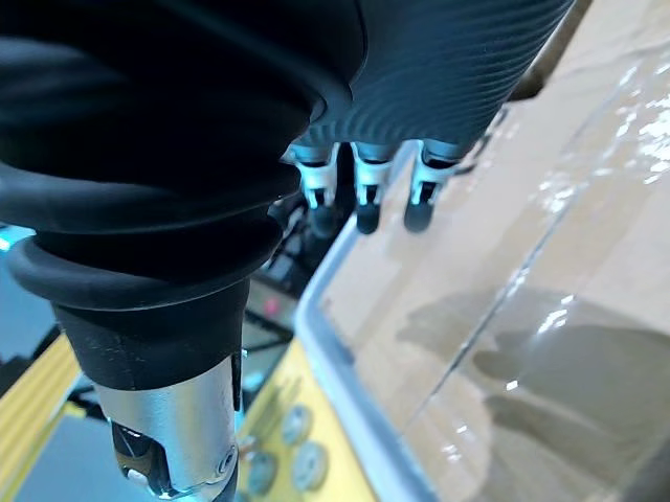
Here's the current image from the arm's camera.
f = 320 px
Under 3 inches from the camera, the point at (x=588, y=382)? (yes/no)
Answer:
No
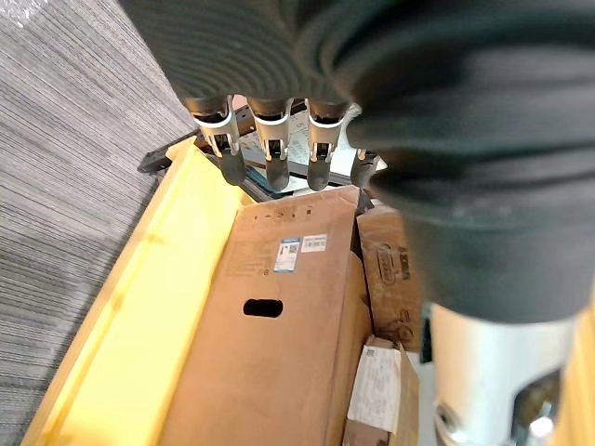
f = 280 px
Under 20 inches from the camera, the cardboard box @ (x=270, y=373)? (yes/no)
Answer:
Yes
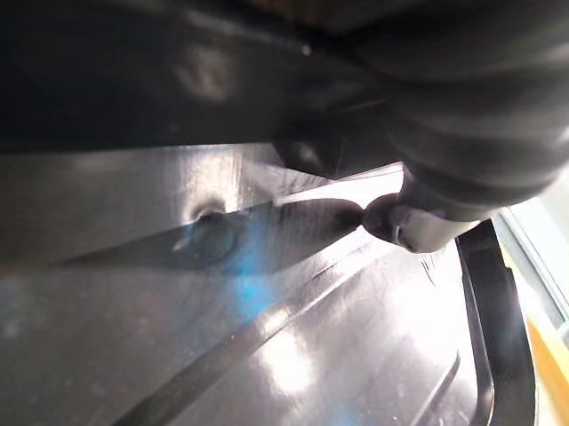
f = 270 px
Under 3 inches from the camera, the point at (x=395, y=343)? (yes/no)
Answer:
No
